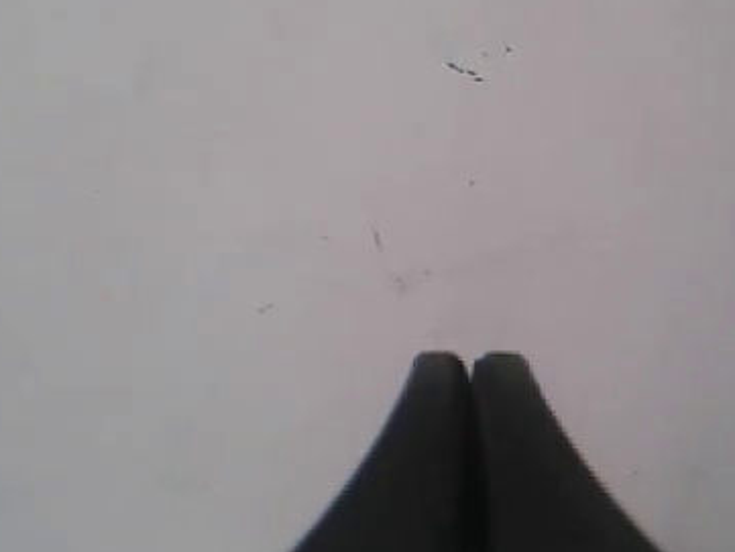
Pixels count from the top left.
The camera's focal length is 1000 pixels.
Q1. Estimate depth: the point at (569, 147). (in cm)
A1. Roughly 28.1 centimetres from the viewpoint.

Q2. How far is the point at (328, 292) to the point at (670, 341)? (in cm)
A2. Around 8.6 centimetres.

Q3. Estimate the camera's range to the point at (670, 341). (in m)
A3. 0.240 metres, roughly.

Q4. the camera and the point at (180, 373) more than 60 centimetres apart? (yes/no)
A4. No

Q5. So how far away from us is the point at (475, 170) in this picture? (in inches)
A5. 11.0 inches from the camera.

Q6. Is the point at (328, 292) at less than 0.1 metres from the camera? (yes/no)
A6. No

